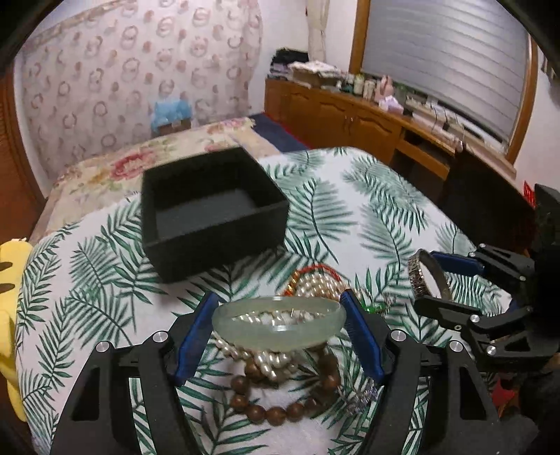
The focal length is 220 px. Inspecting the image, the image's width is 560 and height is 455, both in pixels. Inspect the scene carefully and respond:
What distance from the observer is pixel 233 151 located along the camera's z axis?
24.7cm

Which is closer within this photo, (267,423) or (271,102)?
(267,423)

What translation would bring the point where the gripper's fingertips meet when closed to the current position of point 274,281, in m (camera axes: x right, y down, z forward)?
(-0.005, 0.004, 0.063)

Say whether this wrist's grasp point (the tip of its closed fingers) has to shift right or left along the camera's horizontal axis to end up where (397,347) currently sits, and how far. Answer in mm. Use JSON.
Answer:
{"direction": "right", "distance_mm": 44}

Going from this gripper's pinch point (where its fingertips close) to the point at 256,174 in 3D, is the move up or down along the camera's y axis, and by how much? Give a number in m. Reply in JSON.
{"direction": "up", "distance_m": 0.104}

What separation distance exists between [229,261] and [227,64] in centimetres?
208.3

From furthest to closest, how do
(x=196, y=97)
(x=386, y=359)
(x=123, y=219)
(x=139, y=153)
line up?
(x=196, y=97), (x=139, y=153), (x=123, y=219), (x=386, y=359)

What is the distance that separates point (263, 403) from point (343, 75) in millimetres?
1983

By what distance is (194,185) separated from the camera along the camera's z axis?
24.8 cm

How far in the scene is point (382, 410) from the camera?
0.133 ft

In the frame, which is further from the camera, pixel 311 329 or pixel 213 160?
pixel 213 160

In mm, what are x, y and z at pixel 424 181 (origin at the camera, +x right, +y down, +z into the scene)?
(1087, -426, 1311)

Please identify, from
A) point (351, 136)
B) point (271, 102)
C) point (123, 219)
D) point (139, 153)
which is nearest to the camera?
point (123, 219)

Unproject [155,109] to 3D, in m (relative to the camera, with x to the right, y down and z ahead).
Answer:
(-1.103, -1.142, 1.419)

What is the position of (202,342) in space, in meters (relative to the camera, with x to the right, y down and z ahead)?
(-0.035, 0.047, 0.085)

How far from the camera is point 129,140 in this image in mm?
1443

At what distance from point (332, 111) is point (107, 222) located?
61.90 inches

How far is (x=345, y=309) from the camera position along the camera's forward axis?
10.2 centimetres

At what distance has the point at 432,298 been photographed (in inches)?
4.68

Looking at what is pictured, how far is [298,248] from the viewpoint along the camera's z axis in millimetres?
221

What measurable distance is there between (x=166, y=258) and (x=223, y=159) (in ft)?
0.484

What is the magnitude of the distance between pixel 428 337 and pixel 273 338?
0.180m

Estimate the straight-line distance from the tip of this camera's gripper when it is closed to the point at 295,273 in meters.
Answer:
0.063

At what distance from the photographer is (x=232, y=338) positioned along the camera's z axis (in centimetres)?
8.2

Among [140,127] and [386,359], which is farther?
[140,127]

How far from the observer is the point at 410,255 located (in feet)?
0.747
